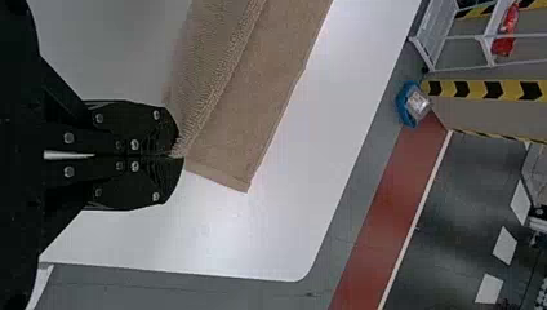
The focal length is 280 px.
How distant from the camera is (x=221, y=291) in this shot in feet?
4.74

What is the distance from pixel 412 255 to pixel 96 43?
3.25m

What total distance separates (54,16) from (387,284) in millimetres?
3043

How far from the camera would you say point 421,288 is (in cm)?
325.3

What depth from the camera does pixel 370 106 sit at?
542mm

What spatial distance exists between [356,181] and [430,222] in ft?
5.22

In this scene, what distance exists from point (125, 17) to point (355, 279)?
2.42 meters

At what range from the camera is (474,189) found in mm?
3708

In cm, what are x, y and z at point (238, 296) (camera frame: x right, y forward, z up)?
(-21.5, 151.0, -77.2)

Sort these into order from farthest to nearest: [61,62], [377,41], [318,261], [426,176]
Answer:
[426,176] → [318,261] → [377,41] → [61,62]

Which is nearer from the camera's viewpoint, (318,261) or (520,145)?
(318,261)

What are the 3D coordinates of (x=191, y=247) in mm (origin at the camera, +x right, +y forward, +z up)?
(-115, 373, -125)

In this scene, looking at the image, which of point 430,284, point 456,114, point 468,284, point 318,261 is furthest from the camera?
point 468,284

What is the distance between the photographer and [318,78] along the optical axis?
17.73 inches

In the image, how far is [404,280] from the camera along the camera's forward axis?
2.90 metres

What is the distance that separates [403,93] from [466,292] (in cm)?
430.9

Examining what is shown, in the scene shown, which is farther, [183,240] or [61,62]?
[183,240]

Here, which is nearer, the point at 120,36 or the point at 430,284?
the point at 120,36

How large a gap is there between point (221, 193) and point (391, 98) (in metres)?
1.93

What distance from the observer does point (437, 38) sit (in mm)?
2089

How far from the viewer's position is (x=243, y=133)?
1.257 feet

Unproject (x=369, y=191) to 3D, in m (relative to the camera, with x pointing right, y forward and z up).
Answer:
(0.693, 2.109, -0.286)

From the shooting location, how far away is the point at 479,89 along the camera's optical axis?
191.6cm
